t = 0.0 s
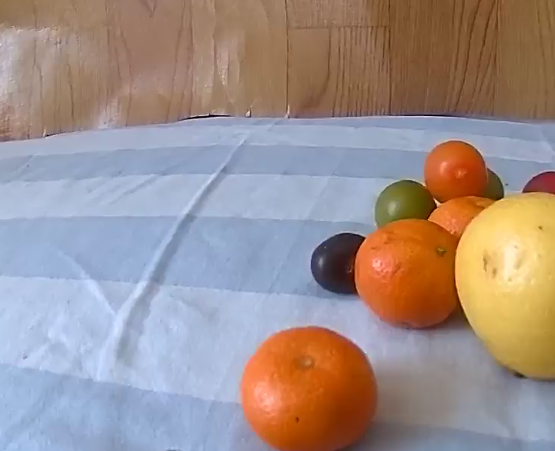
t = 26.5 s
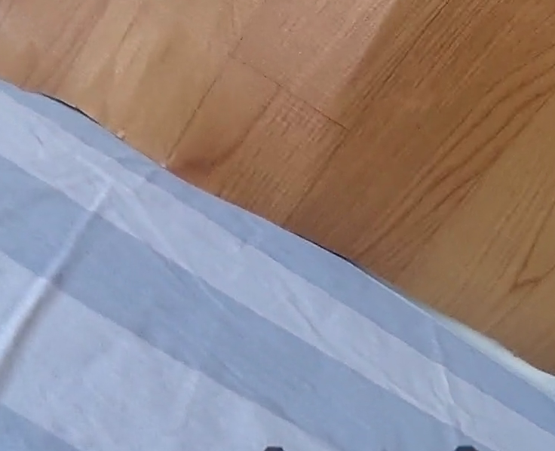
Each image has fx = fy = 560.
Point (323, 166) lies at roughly 0.361 m from the camera.
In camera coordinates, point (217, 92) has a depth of 0.350 m.
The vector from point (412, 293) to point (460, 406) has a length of 0.107 m.
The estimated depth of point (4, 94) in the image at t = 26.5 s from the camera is 0.307 m.
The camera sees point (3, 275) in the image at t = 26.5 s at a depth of 0.199 m.
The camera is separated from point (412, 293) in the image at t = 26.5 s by 0.397 m.
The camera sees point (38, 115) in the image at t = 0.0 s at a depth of 0.543 m.
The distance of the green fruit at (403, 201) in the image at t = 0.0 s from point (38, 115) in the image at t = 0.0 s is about 0.440 m.
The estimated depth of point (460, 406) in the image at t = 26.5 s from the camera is 0.308 m.
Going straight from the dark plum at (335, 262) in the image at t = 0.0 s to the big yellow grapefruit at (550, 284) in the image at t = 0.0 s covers 0.092 m.
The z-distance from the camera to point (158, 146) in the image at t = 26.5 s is 0.355 m.
